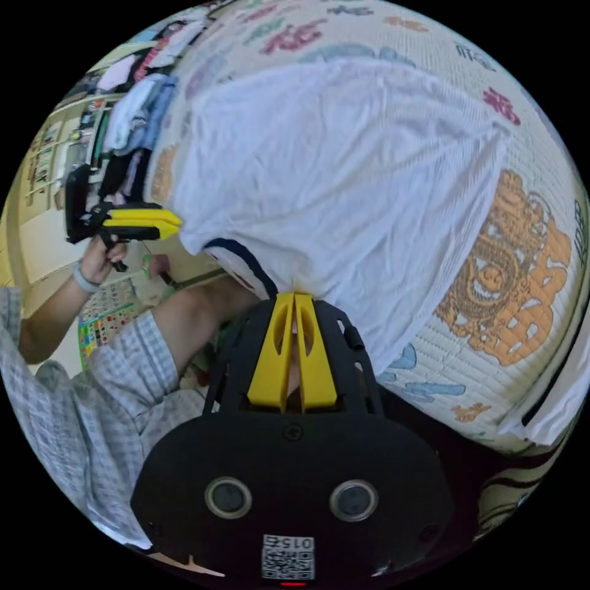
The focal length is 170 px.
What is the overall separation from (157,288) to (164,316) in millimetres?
1574

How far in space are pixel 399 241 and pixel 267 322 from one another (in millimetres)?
106

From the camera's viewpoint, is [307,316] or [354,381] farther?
[307,316]

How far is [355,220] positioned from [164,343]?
0.321 m

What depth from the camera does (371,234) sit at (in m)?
0.115

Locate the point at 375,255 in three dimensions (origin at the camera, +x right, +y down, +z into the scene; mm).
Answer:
(59, -33, 121)

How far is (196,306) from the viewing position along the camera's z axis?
0.297 metres

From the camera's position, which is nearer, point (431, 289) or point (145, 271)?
point (431, 289)

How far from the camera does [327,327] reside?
0.090 meters

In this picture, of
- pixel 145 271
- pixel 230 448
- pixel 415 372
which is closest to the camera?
pixel 230 448

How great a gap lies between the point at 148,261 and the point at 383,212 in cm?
188.4

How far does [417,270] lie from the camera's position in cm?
10.8

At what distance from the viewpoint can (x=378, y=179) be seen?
3.92 inches

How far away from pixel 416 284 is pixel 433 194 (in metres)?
0.068

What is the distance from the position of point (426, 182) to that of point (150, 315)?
0.403 metres

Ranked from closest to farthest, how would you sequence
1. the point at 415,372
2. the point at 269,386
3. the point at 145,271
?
the point at 269,386, the point at 415,372, the point at 145,271

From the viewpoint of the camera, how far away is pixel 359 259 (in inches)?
4.92

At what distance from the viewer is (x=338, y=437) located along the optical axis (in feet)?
0.139

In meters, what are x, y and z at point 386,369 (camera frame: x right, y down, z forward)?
(0.093, 0.072, 0.156)

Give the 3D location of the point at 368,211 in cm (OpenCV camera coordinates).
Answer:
(5.3, -6.5, 11.2)

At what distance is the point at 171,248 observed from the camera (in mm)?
1387

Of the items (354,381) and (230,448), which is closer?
(230,448)

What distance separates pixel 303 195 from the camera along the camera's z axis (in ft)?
0.442
